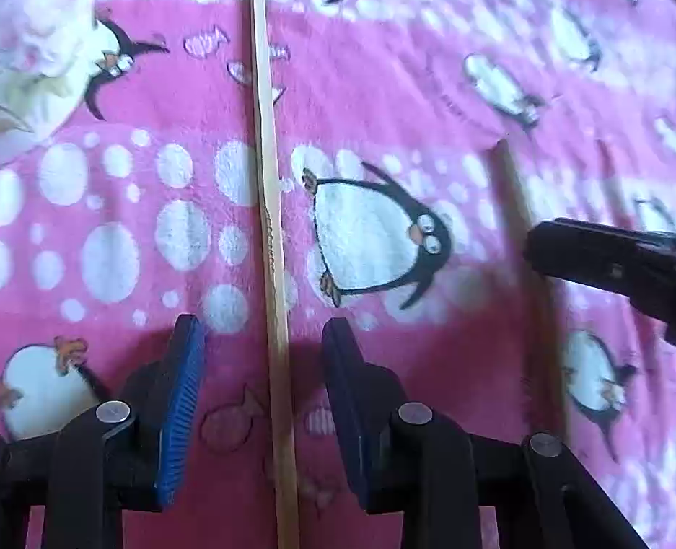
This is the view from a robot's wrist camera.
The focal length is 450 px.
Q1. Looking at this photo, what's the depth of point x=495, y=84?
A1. 0.201 m

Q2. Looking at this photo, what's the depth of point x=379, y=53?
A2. 0.182 m

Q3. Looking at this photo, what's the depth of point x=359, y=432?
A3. 0.080 m

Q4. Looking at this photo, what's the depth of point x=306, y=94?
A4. 0.162 m

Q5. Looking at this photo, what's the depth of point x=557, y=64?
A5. 0.231 m

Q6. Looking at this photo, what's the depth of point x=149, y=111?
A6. 0.139 m

